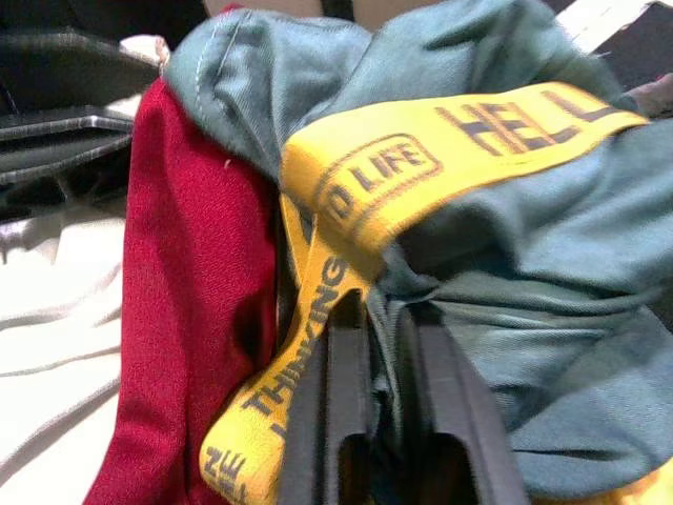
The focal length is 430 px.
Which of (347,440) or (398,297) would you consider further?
(398,297)

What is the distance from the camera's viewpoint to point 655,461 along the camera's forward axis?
0.097 meters

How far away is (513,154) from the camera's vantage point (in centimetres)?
9.8

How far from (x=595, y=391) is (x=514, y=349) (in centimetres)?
2.7

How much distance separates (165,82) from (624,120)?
4.73 inches

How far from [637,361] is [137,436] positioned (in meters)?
0.121

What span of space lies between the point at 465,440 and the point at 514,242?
43mm

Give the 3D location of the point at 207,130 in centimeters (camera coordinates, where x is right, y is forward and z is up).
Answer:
(-3.1, 10.6, 2.9)

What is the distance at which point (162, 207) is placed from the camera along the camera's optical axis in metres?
0.107

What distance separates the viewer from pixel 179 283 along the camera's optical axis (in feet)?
0.344

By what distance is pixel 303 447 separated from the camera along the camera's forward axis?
0.217ft

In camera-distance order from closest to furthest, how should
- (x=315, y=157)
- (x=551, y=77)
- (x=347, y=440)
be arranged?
(x=347, y=440) < (x=315, y=157) < (x=551, y=77)

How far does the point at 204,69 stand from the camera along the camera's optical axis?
0.105 meters

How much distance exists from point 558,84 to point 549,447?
0.098m

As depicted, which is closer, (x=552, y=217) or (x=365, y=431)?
(x=365, y=431)

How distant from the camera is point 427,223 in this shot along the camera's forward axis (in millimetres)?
85

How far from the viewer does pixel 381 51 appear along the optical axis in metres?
0.116

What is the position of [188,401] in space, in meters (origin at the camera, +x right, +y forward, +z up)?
(-0.035, 0.103, -0.037)

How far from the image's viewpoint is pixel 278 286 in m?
0.112

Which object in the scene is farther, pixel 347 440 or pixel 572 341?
pixel 572 341

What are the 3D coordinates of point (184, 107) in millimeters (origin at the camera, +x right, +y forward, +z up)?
(-37, 106, 35)

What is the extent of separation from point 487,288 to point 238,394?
64 millimetres

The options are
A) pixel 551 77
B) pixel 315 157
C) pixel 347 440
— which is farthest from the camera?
pixel 551 77
